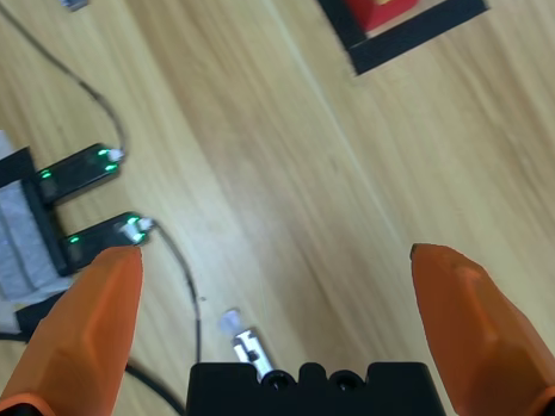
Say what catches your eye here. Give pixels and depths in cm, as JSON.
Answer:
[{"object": "small sensor", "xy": [80, 174], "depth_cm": 31.4}]

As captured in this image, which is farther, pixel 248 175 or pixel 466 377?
pixel 248 175

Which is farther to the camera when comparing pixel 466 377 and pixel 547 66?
pixel 547 66

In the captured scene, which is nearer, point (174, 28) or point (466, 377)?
point (466, 377)

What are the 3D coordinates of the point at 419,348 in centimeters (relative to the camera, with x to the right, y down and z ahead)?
(9.6, 9.5, 31.3)

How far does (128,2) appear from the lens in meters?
0.338

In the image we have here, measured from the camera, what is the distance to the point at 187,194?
1.065ft

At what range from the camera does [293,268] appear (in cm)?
31.9

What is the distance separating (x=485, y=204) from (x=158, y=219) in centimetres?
22.4

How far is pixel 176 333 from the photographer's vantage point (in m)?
0.316

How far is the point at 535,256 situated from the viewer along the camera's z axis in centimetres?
31.8

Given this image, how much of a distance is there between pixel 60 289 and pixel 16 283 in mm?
28

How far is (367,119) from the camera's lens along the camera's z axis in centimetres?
32.8

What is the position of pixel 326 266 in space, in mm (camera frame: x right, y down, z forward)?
(33, 40, 319)

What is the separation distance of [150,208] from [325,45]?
0.544 ft

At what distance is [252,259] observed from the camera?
0.320 meters

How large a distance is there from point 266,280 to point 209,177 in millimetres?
82

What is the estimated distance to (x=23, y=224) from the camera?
0.997 feet
